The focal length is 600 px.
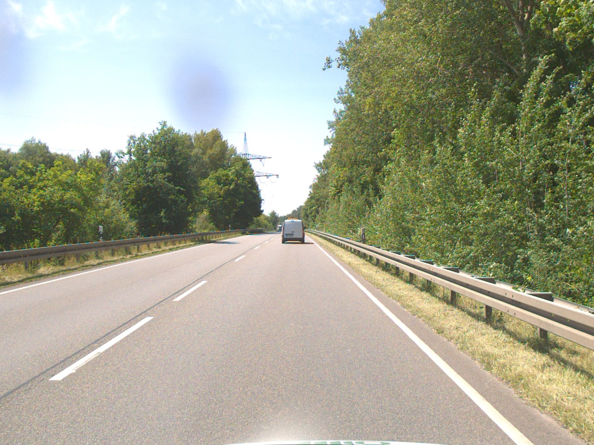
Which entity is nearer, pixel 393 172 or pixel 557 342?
pixel 557 342

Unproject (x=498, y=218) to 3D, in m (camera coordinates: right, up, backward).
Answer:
(5.44, 0.10, -16.09)

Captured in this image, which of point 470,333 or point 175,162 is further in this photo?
point 175,162

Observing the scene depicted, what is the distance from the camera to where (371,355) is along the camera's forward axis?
6.88 metres

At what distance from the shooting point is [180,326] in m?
8.84

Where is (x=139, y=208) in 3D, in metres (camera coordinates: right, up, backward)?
(-12.18, 0.99, -46.67)

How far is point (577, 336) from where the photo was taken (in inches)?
213

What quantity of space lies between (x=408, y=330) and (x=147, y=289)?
285 inches

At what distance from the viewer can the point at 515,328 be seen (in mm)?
7907

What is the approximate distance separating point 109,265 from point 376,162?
1012 inches

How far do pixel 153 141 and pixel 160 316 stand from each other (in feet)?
130

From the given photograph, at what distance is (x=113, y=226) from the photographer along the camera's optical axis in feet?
111

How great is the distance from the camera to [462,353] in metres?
7.06

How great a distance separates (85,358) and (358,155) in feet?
149

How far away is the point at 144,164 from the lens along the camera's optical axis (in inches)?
1818

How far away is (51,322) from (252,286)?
19.4 feet

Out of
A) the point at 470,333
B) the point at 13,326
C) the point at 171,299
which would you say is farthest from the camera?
the point at 171,299

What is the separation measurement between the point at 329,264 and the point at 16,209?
1185cm

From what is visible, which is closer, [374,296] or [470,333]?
[470,333]

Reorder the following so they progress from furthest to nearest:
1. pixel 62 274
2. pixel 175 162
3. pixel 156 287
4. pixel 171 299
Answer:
pixel 175 162 > pixel 62 274 > pixel 156 287 > pixel 171 299

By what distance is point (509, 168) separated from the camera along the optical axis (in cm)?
1458

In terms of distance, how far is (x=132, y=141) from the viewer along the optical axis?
4815 cm

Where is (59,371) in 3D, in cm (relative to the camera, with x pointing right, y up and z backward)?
(-239, -143, -610)
